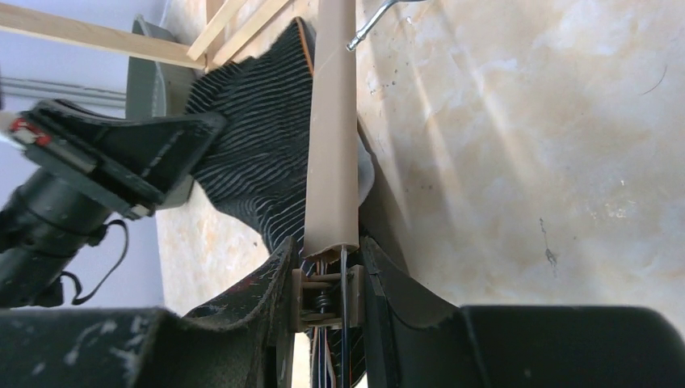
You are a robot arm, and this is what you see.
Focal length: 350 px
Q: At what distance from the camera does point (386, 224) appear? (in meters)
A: 0.24 m.
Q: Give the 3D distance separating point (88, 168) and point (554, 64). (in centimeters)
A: 28 cm.
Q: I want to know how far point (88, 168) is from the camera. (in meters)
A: 0.24 m.
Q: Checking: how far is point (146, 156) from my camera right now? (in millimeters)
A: 261 mm.
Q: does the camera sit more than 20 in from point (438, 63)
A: No.
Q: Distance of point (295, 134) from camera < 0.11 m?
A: No.
